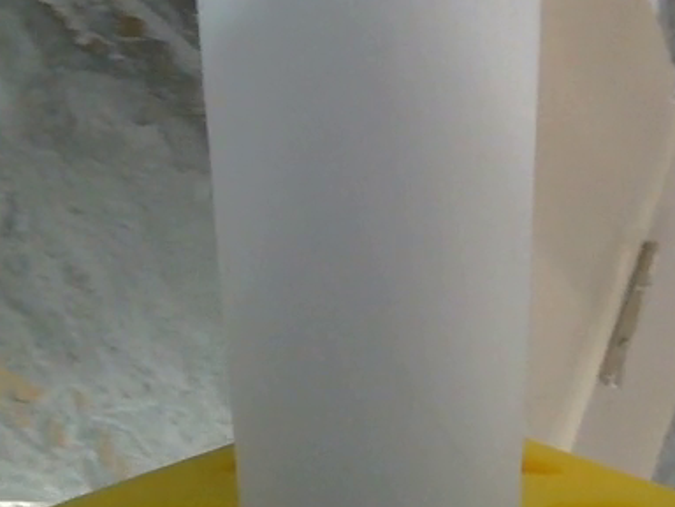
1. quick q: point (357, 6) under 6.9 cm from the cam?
Yes
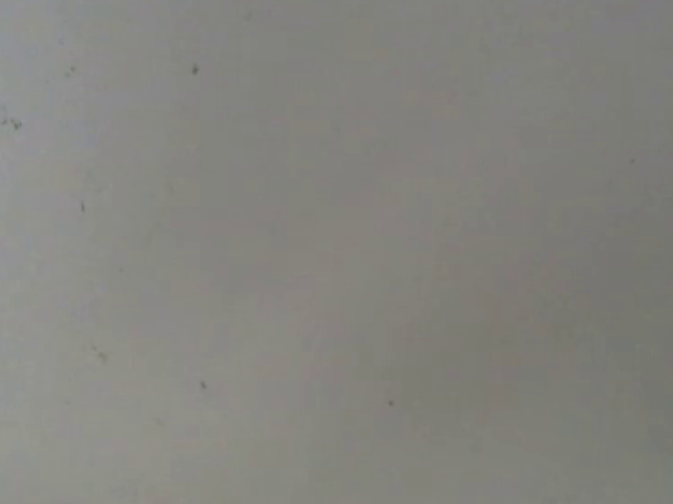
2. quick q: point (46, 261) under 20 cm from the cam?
Yes
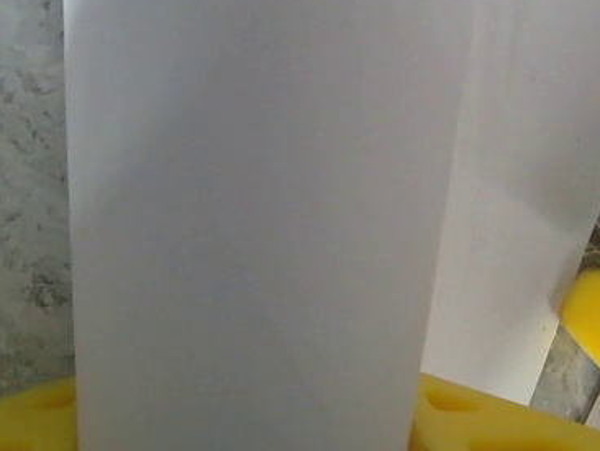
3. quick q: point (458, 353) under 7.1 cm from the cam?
No
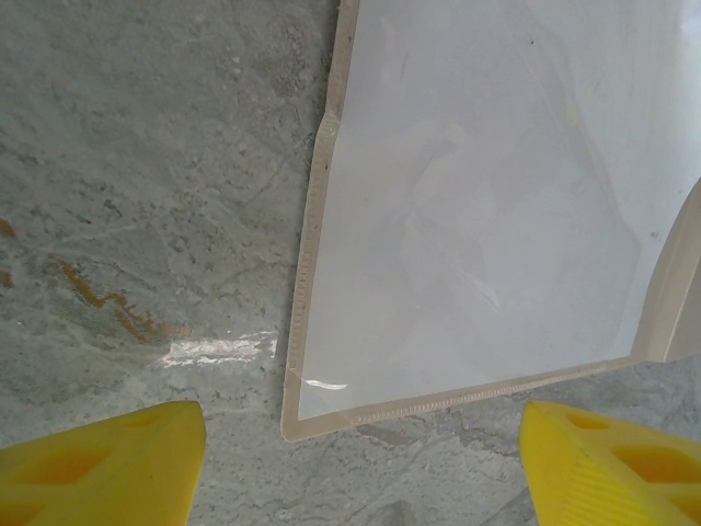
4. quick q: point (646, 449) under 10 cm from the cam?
Yes
